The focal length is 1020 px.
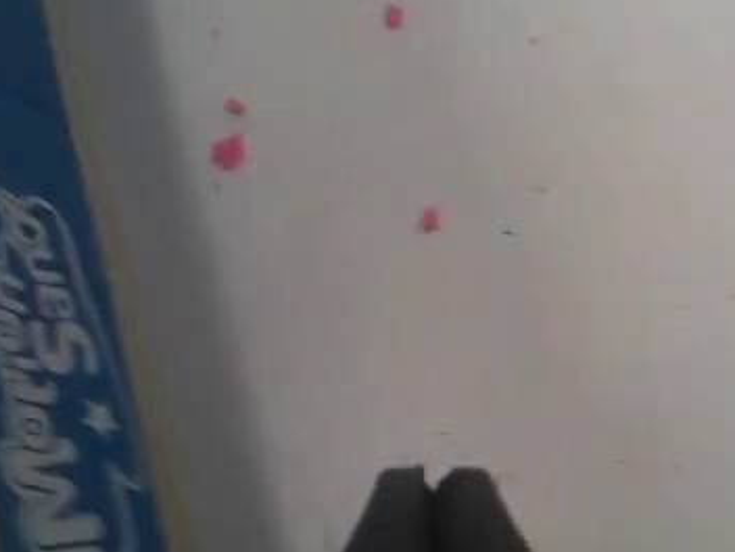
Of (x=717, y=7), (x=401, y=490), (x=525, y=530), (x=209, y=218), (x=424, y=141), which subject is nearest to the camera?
(x=401, y=490)

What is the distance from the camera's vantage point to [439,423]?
0.949 feet

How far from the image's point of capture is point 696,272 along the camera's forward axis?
0.275 metres

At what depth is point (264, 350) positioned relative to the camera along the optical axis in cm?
31.7

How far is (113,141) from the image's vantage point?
364 mm

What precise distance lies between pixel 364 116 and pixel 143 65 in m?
0.092

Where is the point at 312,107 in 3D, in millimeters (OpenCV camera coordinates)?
(-18, -55, 338)

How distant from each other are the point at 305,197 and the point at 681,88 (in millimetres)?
119

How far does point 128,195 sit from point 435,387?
0.132m

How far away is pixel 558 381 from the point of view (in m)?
0.280

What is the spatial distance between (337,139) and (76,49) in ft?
0.384

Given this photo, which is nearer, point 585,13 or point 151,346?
point 585,13

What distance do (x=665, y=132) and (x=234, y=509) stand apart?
16.5 cm

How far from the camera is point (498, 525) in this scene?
0.100m

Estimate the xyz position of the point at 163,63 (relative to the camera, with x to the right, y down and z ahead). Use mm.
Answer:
(-72, -75, 367)

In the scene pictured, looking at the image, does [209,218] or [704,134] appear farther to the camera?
[209,218]

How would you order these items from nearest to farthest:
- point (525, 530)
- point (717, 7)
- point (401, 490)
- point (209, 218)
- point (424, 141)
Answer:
point (401, 490)
point (525, 530)
point (717, 7)
point (424, 141)
point (209, 218)

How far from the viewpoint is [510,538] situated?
0.097 meters

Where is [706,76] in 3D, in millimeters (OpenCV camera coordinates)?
(97, -57, 290)

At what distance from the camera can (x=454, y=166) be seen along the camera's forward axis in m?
0.312

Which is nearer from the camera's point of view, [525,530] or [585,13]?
[525,530]

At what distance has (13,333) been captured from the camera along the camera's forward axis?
27.5cm

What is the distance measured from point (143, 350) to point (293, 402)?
57 mm
